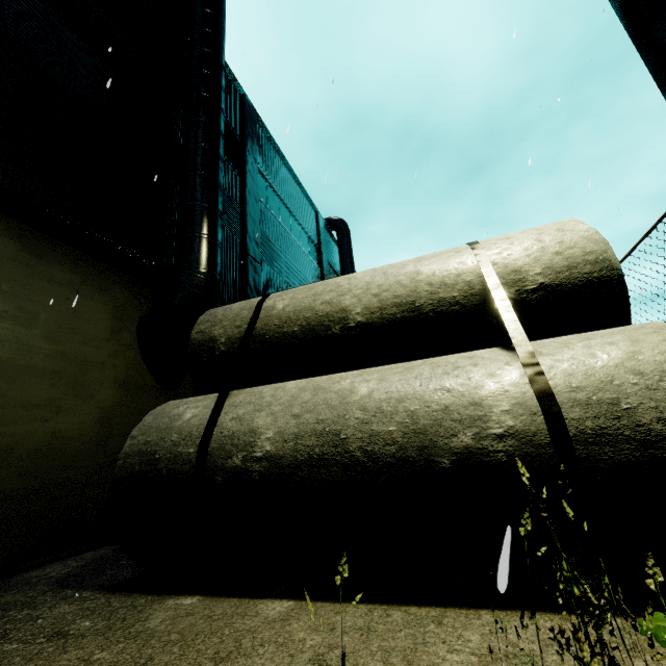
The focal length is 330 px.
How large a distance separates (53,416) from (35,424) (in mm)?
247

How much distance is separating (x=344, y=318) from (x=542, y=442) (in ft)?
8.37

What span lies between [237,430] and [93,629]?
1.75 meters

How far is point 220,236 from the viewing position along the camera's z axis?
759cm

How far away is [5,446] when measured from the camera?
14.7 ft

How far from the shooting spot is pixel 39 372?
5008mm

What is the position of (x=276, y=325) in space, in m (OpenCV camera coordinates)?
(-0.80, -0.11, 4.68)

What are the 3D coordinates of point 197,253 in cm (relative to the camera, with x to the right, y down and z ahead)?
(-283, -166, 695)

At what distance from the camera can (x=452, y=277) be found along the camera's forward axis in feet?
13.3

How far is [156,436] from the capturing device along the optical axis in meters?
3.73

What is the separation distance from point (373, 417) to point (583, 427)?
1.54 meters

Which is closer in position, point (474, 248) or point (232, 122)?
point (474, 248)

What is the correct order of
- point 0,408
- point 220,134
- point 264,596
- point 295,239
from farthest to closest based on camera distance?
point 295,239
point 220,134
point 0,408
point 264,596

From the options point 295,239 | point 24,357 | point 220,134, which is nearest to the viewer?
point 24,357

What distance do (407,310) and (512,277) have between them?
4.00 feet

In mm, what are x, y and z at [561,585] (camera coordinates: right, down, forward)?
(1172, 1294, 1708)

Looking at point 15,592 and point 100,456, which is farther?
point 100,456

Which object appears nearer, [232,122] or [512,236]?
[512,236]

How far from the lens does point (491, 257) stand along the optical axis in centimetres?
400

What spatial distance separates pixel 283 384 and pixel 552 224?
3.86 m

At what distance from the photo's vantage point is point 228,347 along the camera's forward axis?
4.85m

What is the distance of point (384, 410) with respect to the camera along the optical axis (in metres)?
2.96

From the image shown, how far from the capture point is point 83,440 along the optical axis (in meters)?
5.42
